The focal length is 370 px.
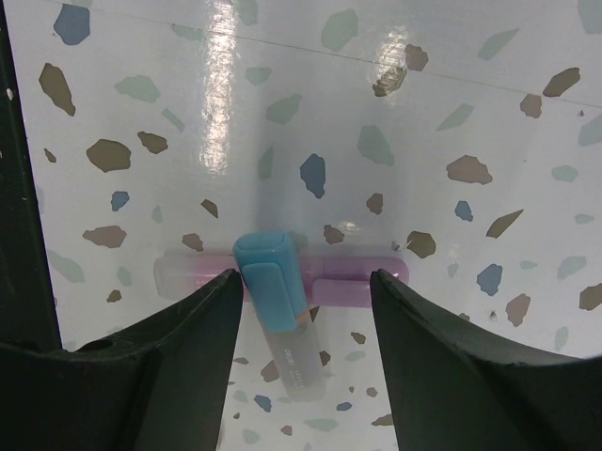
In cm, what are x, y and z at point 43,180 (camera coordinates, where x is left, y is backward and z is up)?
(11.8, -16.4, 2.3)

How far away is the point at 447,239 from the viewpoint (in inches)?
6.85

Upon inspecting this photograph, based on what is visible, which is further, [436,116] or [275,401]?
[275,401]

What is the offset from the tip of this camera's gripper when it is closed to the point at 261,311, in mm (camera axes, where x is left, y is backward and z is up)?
(18, -4, -15)

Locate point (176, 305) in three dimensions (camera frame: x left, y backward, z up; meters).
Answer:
(0.037, -0.102, -0.021)

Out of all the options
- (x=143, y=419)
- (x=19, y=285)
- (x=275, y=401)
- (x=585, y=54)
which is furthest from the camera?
(x=275, y=401)

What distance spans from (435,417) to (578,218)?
0.14 m

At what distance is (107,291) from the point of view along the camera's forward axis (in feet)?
0.62

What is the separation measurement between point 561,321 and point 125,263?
0.748ft

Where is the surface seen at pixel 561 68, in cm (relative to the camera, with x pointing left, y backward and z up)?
(-9.7, -14.0, 6.3)

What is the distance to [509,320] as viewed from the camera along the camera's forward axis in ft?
0.64

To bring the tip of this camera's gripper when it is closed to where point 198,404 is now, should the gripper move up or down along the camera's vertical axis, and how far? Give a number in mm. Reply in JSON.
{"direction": "down", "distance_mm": 26}

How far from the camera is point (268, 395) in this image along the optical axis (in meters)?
0.22

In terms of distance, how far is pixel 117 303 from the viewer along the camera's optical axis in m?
0.19

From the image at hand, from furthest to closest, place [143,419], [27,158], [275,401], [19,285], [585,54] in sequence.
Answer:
[275,401], [19,285], [27,158], [585,54], [143,419]

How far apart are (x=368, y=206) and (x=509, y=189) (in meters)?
0.06

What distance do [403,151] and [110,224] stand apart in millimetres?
137

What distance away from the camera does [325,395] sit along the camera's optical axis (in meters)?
0.22

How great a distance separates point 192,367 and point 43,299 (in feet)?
0.50

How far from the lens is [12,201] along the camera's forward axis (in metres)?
0.17

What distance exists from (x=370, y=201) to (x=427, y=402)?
10.0 centimetres

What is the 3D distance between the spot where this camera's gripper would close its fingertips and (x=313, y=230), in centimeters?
3.0

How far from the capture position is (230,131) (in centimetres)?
15.3

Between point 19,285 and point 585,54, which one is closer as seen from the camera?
point 585,54

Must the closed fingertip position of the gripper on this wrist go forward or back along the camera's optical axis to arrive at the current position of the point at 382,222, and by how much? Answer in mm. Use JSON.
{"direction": "forward", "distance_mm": 21}

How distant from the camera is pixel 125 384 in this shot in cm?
5.7

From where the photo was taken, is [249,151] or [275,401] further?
[275,401]
